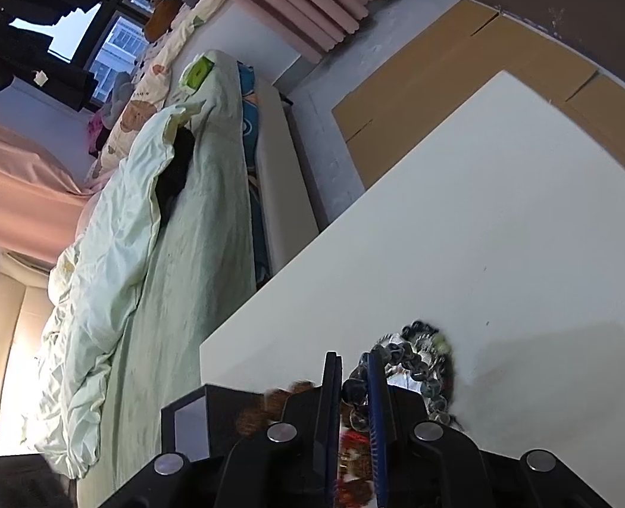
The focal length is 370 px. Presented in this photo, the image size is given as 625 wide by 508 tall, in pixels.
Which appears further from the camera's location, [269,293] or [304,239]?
[304,239]

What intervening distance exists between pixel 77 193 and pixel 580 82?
2.21 meters

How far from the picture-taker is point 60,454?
3.207 ft

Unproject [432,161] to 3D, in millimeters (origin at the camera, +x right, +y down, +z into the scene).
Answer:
(91, -72, 265)

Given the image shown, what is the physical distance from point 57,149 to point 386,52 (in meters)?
2.11

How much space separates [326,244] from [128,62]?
8.993 feet

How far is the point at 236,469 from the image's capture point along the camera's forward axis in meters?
0.07

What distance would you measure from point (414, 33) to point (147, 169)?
103.2cm

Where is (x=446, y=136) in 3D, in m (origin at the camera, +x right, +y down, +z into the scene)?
(0.102, -0.092, 0.261)

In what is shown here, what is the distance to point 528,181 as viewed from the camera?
0.20m

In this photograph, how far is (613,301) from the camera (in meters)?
0.14

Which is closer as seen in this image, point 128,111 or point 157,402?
point 157,402

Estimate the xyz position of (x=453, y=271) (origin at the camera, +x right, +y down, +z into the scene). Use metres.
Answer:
(0.089, 0.011, 0.221)

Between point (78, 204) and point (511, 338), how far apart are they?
2239 mm

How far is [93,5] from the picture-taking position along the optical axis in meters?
1.46

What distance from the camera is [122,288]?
749 mm

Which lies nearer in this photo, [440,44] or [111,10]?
[440,44]

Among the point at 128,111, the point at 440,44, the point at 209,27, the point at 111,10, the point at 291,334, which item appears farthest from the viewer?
the point at 111,10

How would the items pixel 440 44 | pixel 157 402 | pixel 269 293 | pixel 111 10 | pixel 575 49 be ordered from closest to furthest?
pixel 269 293 < pixel 157 402 < pixel 575 49 < pixel 440 44 < pixel 111 10

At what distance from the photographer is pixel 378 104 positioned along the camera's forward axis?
1132 mm

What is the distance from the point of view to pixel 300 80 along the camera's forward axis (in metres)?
1.67

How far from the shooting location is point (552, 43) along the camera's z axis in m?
0.68

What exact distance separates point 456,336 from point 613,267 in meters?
0.10
